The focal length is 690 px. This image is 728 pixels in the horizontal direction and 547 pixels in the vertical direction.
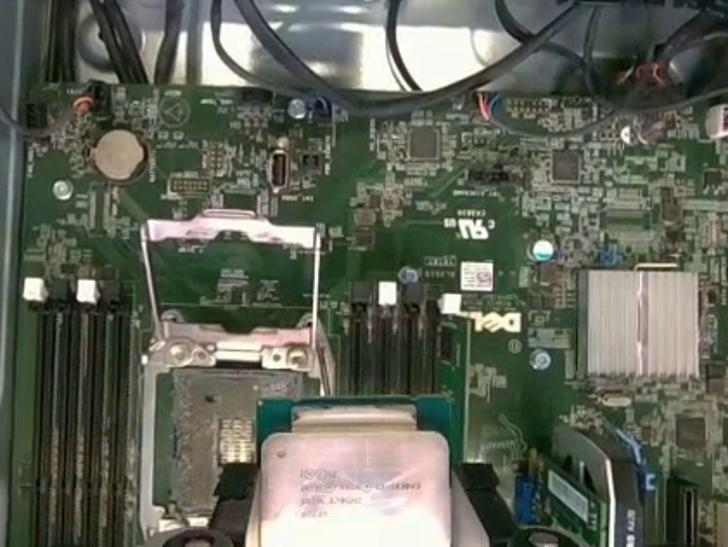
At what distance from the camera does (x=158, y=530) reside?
273mm

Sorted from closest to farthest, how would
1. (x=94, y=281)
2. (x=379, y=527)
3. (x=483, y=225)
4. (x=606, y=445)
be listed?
(x=379, y=527)
(x=606, y=445)
(x=94, y=281)
(x=483, y=225)

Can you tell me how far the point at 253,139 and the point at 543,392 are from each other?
15.5 centimetres

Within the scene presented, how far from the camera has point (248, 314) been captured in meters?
0.275

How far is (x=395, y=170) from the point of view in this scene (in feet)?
0.912

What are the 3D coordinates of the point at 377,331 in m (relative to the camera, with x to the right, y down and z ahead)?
(0.005, 0.022, 0.273)

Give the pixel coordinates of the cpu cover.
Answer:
(230, 265)

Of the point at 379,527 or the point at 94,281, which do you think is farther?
the point at 94,281

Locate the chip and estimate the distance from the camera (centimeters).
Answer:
[348, 506], 15.8 centimeters

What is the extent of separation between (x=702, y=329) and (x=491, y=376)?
0.088 metres

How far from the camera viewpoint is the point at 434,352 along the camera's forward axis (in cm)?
27.3

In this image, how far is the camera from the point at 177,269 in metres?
0.273

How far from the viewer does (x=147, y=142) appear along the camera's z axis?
271 mm

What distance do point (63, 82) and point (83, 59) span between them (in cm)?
1.4

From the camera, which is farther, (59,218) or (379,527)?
(59,218)

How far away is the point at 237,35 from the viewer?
286mm

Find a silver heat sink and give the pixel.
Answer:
[640, 321]

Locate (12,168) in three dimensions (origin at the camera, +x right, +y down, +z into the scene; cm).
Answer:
(-14.0, -4.1, 26.2)

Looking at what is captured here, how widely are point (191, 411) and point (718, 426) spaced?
0.692ft

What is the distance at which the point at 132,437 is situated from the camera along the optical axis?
0.894 feet
